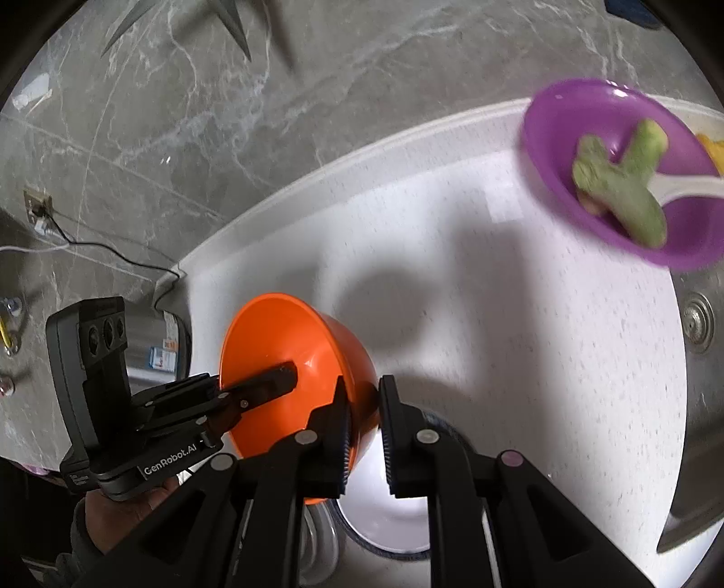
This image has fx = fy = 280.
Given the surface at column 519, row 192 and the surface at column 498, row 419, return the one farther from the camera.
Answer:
The surface at column 519, row 192
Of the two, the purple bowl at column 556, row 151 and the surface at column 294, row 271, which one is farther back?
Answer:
The surface at column 294, row 271
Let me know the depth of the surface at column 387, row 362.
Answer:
~0.280 m
